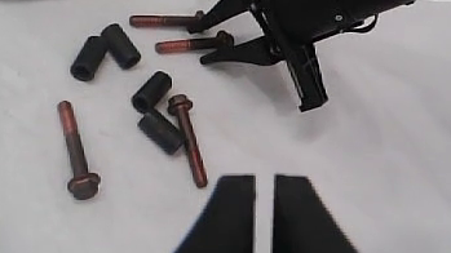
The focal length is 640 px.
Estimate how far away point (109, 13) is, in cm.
52.3
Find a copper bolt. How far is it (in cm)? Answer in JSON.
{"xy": [180, 106], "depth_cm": 48.0}
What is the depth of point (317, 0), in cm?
44.0
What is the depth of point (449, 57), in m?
0.756
